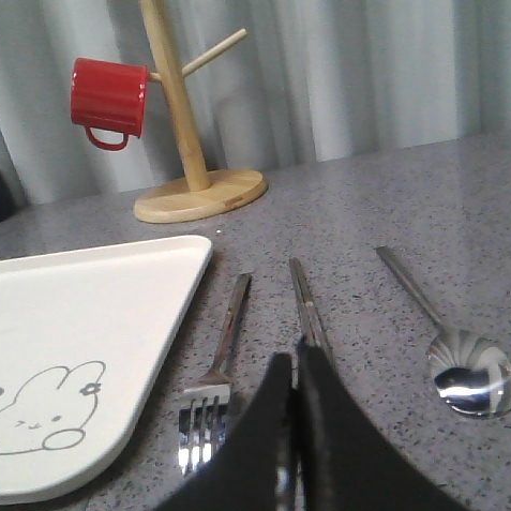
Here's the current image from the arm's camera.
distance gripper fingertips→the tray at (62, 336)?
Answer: 0.282 m.
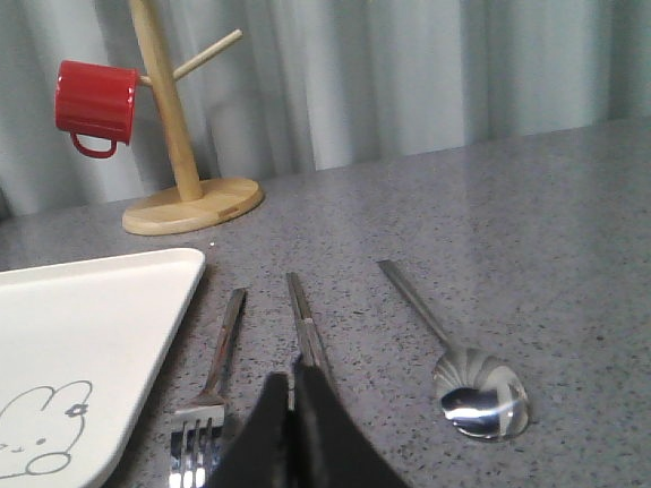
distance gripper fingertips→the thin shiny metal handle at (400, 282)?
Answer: 0.246 m.
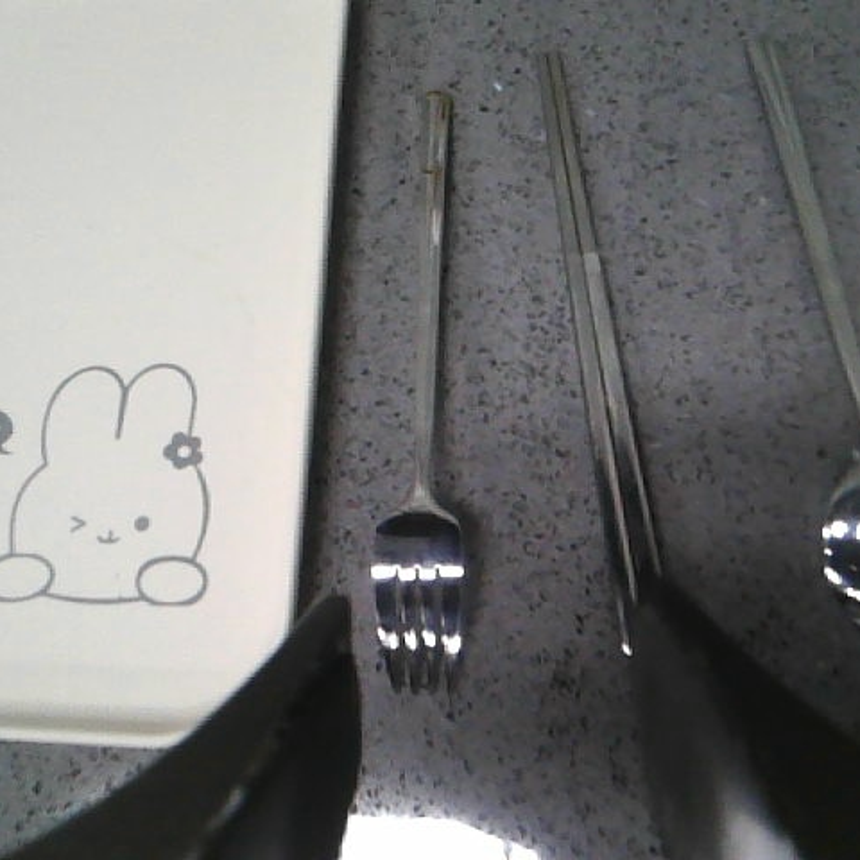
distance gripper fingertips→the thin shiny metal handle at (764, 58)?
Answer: 0.234 m.
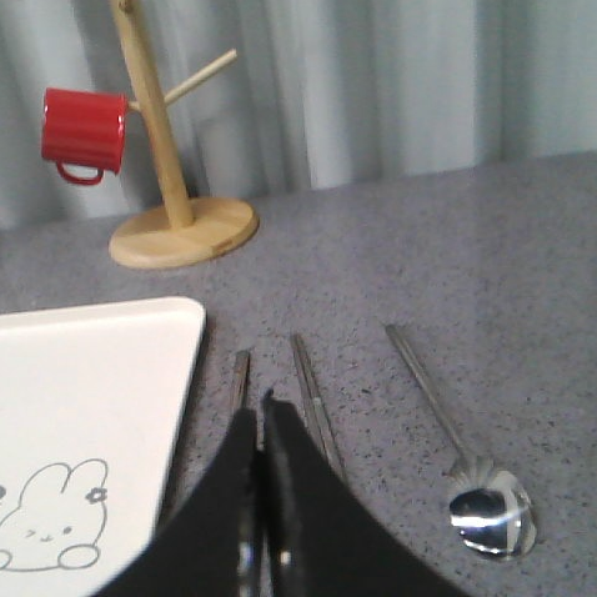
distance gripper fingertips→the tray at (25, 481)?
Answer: 0.280 m.
